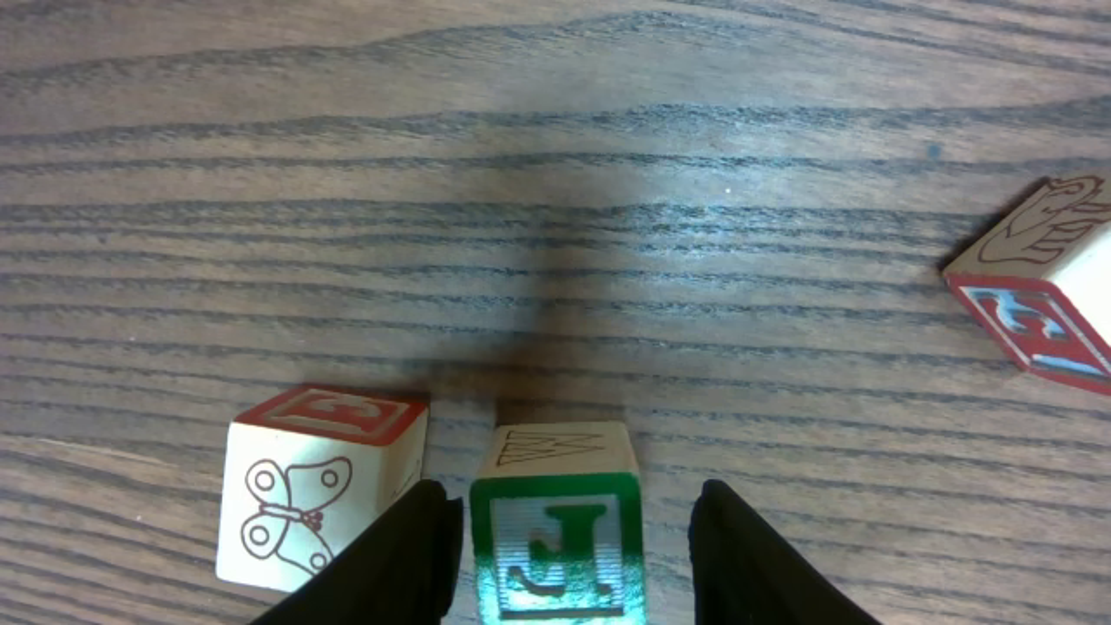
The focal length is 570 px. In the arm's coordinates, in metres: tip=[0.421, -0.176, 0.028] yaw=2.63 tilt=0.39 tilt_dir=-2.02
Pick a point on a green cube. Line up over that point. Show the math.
Green cube: at (558, 530)
Spot straight below the gripper: (551, 507)
Gap right in the picture ≈ 0.002 m
Gap up in the picture ≈ -0.005 m
Picture right, in the arm's axes = (cos(yaw), sin(yaw)) = (cos(2.63), sin(2.63)) = (-0.872, 0.490)
Picture up, in the arm's axes = (-sin(yaw), cos(yaw)) = (-0.490, -0.872)
Move = gap right × picture right + gap up × picture up = 0.002 × (-0.872, 0.490) + (-0.005) × (-0.490, -0.872) = (0.001, 0.005) m
Target = tip + move = (0.421, -0.176) + (0.001, 0.005) = (0.422, -0.171) m
Distance to move = √(0.001² + 0.005²) = 0.005 m
Already lined up (within 0.02 m)? 0.005 < 0.02, so yes
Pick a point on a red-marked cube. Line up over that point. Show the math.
Red-marked cube: at (1028, 278)
Spot straight below the gripper: (551, 507)
Gap right in the picture ≈ 0.082 m
Gap up in the picture ≈ 0.040 m
Picture right, in the arm's axes = (cos(yaw), sin(yaw)) = (cos(2.63), sin(2.63)) = (-0.872, 0.490)
Picture up, in the arm's axes = (-sin(yaw), cos(yaw)) = (-0.490, -0.872)
Move = gap right × picture right + gap up × picture up = 0.082 × (-0.872, 0.490) + 0.040 × (-0.490, -0.872) = (-0.091, 0.005) m
Target = tip + move = (0.421, -0.176) + (-0.091, 0.005) = (0.330, -0.171) m
Distance to move = √((-0.091)² + 0.005²) = 0.091 m
Already lined up (within 0.02 m)? 0.091 ≥ 0.02, so no
